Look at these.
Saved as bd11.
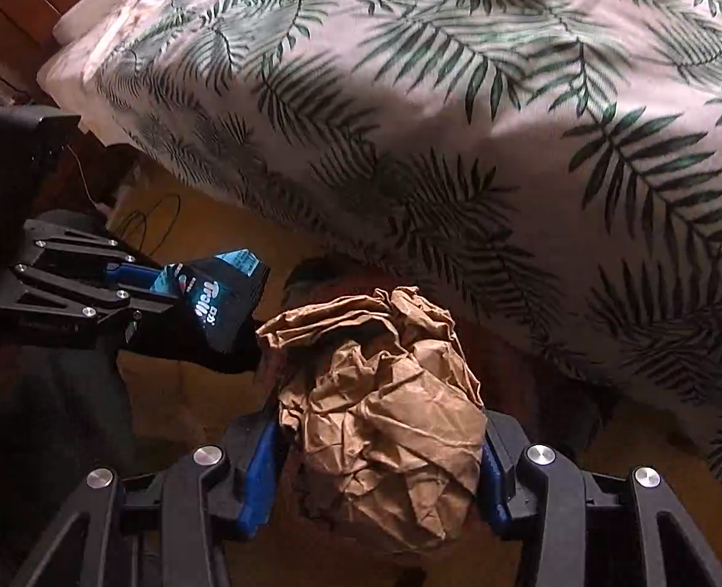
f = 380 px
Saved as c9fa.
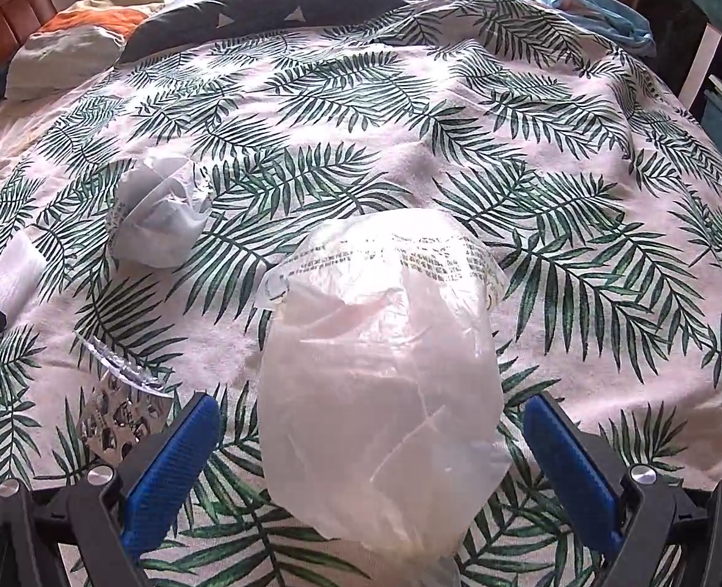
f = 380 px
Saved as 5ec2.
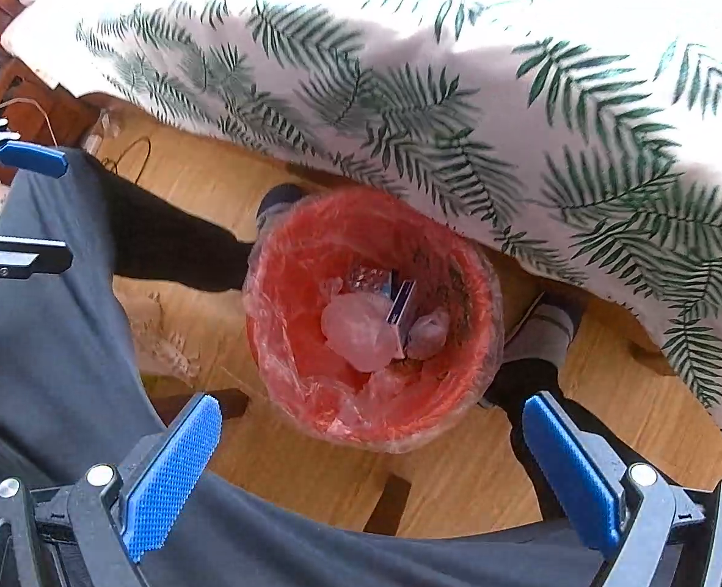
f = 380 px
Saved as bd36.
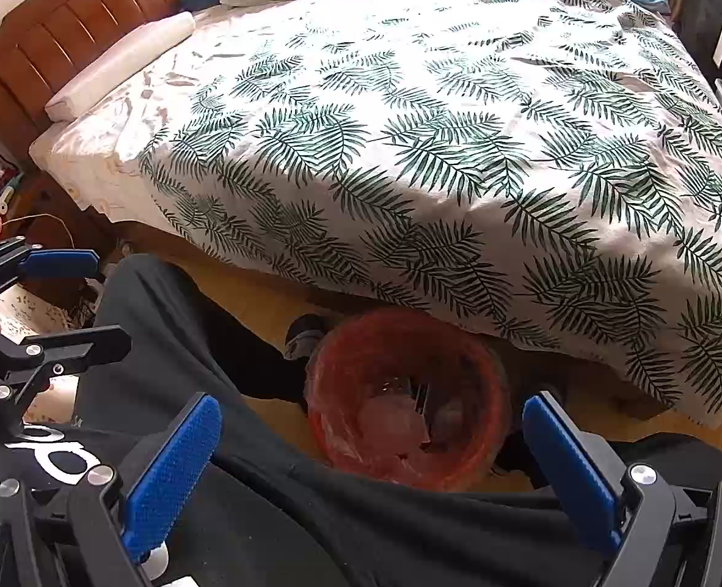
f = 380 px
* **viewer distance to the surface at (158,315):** 412 mm.
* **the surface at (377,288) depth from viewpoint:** 591 mm.
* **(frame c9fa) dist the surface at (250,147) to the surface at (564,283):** 271 mm.
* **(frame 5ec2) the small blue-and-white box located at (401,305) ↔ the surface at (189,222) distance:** 351 mm.
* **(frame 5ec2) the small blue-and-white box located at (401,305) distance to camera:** 605 mm.
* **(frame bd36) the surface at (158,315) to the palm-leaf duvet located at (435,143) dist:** 401 mm.
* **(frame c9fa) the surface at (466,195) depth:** 247 mm.
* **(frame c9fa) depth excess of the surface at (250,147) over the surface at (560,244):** 84 mm.
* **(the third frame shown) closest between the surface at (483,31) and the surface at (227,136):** The surface at (483,31).
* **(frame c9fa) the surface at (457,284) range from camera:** 117 mm.
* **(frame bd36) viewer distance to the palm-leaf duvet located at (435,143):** 436 mm.
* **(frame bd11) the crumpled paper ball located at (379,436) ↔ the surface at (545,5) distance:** 267 mm.
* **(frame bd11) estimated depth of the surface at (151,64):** 315 mm.
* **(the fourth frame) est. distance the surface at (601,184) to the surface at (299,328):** 752 mm.
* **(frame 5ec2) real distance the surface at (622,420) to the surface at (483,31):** 729 mm.
